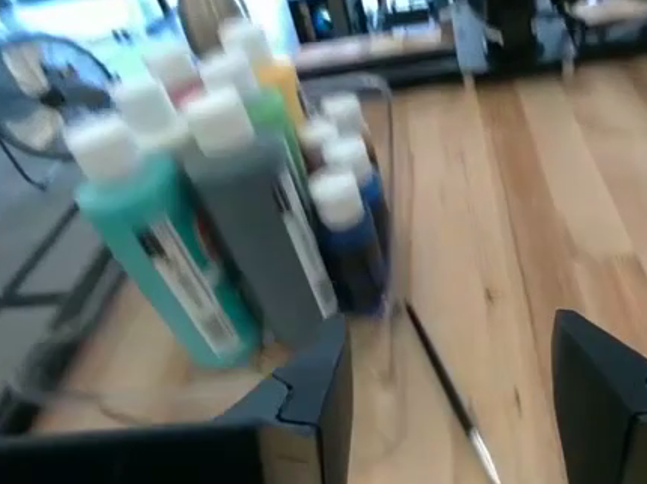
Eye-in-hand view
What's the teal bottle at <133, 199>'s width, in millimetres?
46
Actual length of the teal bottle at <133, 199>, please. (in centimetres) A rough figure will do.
17
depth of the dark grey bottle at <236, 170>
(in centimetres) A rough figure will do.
23
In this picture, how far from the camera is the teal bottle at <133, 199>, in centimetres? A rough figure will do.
23
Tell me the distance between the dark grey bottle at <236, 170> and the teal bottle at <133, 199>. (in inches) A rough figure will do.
2
